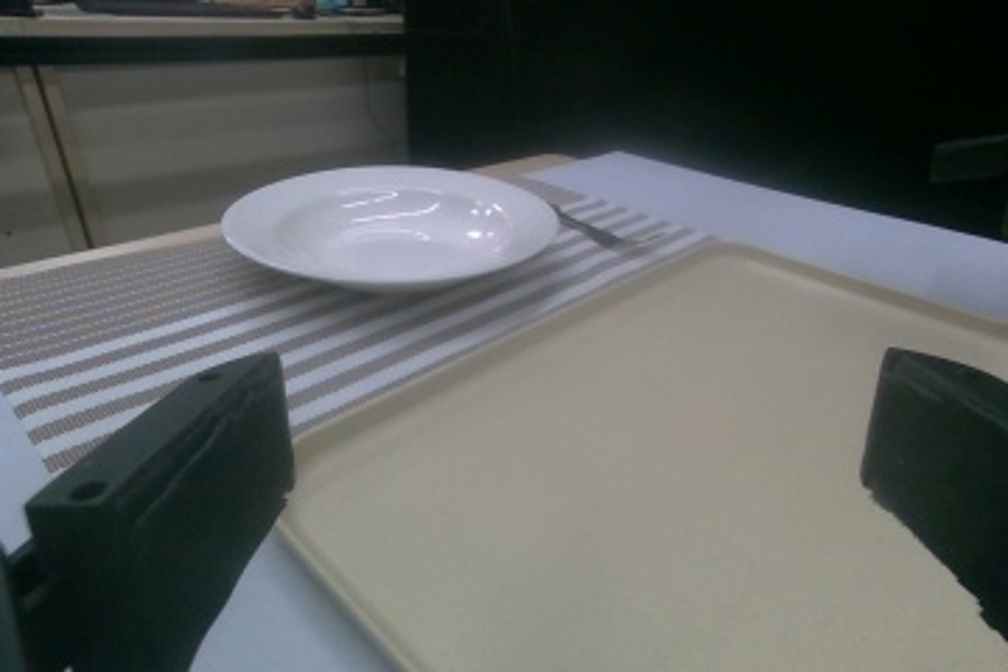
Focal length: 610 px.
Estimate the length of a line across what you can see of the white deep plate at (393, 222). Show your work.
Physical span ≈ 20.5 cm
Edge pixels: (222, 229), (558, 229)
Apparent span = 558 − 222 = 336 px
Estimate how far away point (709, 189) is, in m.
0.618
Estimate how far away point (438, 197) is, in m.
0.469
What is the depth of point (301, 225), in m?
0.417
